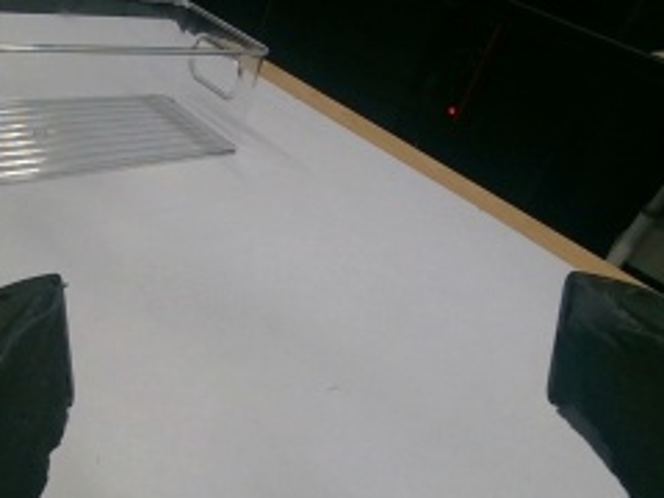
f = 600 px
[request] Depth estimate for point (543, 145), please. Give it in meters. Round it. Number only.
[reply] 1.73
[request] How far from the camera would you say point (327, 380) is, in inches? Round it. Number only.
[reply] 10
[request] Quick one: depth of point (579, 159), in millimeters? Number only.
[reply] 1728
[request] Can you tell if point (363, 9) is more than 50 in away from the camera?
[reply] Yes.
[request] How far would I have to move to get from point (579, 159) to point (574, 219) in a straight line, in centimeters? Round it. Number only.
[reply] 17
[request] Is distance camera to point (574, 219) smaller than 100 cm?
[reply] No.
